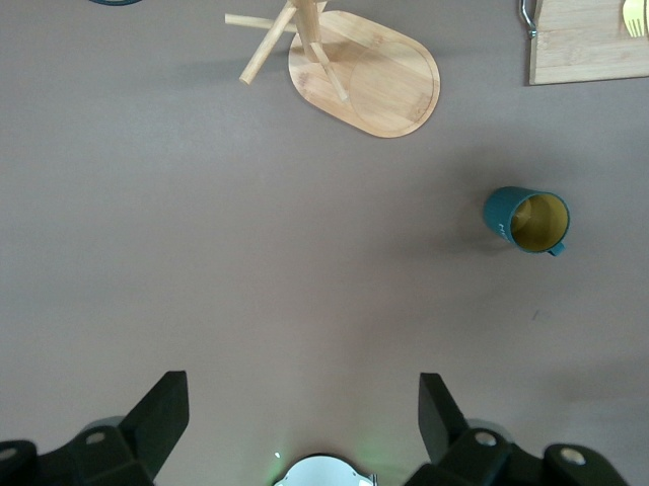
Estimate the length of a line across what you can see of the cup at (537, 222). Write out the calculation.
Real size ≈ 11.4 cm
Endpoints: (484, 212), (568, 228)
Apparent size = √((568 - 484)² + (228 - 212)²) = 86 px
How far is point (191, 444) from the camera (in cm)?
72.0
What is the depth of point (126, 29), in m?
0.546
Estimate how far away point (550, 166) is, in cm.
58.6
